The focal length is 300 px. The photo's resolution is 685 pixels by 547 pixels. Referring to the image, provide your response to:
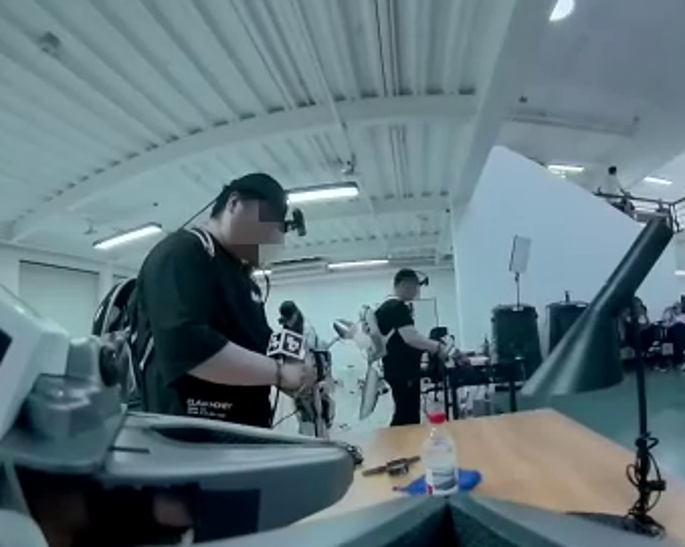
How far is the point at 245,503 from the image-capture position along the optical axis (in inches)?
3.41

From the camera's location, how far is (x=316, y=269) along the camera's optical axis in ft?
17.704

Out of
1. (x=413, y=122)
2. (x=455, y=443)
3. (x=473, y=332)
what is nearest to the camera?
(x=455, y=443)

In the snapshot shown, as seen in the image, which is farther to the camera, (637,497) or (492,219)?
(492,219)

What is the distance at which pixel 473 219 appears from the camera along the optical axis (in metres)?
3.675

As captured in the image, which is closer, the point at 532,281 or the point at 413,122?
the point at 413,122

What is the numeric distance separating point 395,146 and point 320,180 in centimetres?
104.0

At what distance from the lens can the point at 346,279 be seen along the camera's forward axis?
207.16 inches

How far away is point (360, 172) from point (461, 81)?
1591 millimetres

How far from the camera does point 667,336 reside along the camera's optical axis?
2.634m

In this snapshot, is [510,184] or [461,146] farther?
[510,184]

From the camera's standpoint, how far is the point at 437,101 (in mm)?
2228

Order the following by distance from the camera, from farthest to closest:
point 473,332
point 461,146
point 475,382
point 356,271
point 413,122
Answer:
point 356,271
point 473,332
point 461,146
point 413,122
point 475,382

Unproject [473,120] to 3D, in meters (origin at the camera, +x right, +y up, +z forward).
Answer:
(0.937, 1.248, 2.207)

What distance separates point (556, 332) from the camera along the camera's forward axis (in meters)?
3.202

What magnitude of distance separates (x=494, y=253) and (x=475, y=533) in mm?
4002

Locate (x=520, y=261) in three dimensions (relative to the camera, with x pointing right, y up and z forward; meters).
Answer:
(1.934, 0.209, 3.036)

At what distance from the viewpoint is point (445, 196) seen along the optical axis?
3906mm

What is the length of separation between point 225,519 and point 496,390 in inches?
136.44

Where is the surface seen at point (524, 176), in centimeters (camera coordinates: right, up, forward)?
(243.4, 149.4, 382.1)

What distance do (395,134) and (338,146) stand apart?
0.556 metres

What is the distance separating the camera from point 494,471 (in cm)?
59.1

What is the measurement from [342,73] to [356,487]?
8.007ft
